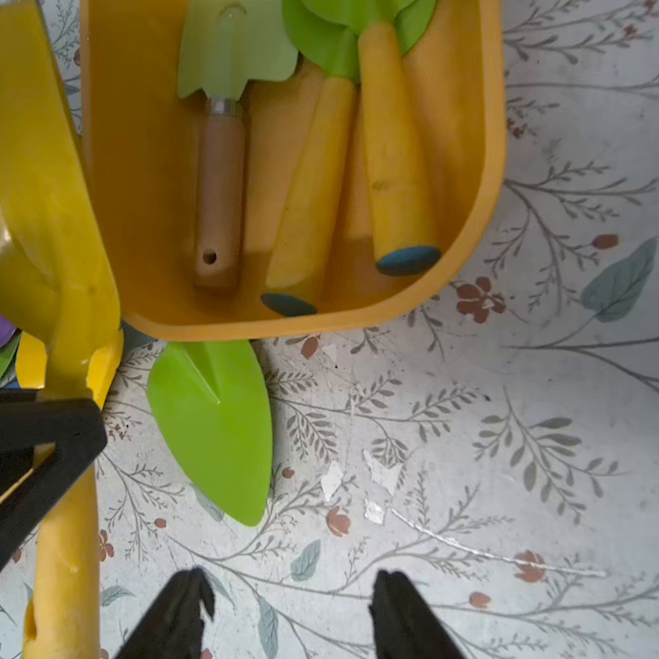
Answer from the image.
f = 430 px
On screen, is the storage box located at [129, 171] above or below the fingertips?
Above.
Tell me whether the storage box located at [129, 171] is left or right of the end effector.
left
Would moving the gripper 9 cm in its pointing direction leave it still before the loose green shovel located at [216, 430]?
Yes.
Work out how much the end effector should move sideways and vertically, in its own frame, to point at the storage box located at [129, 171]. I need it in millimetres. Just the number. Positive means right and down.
-80, -66
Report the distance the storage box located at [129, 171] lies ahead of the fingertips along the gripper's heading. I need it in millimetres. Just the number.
159
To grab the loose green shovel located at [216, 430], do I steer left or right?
left
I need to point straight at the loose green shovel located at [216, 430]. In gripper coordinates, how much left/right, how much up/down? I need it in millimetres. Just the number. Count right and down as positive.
-43, 55
